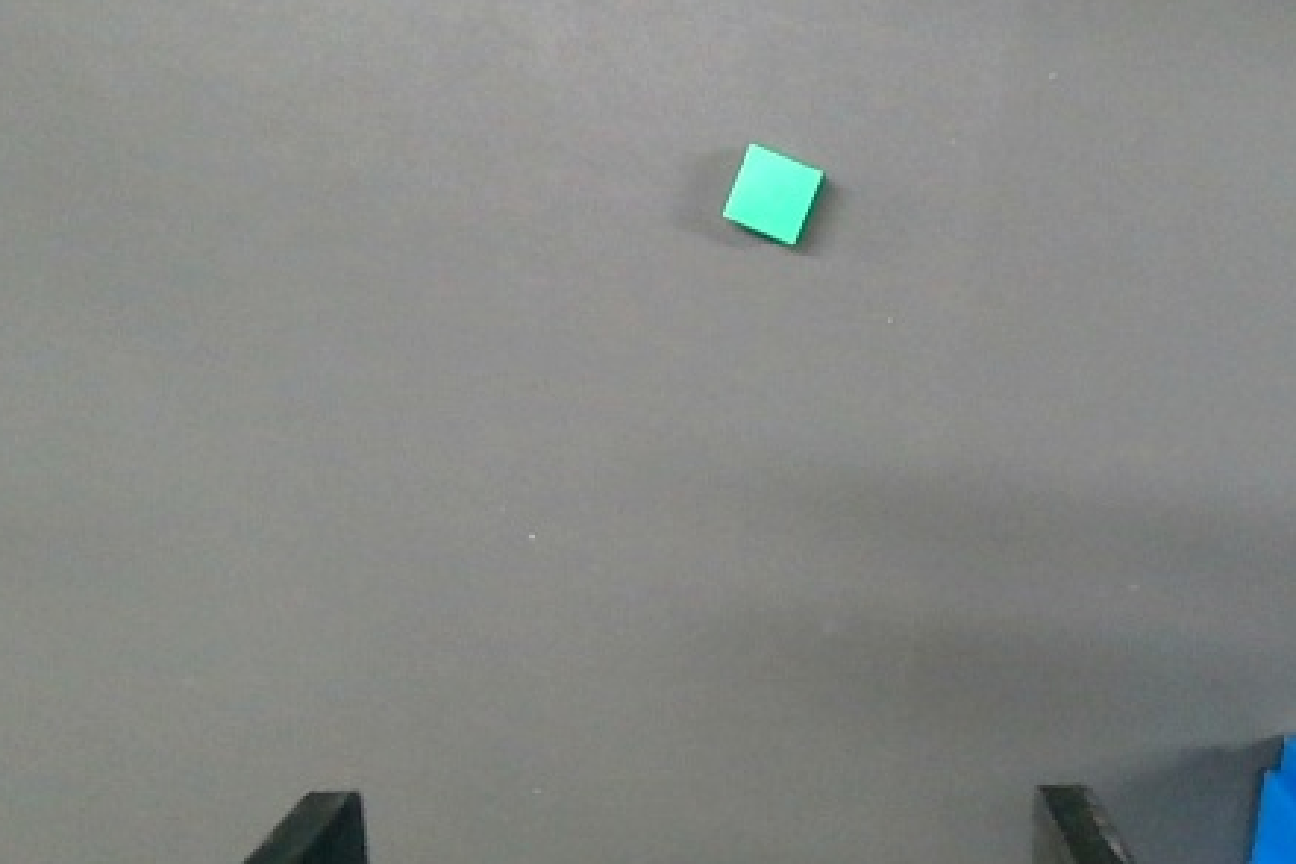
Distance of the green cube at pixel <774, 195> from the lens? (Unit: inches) 20.5 inches
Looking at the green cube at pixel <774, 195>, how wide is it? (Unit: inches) 1.4 inches
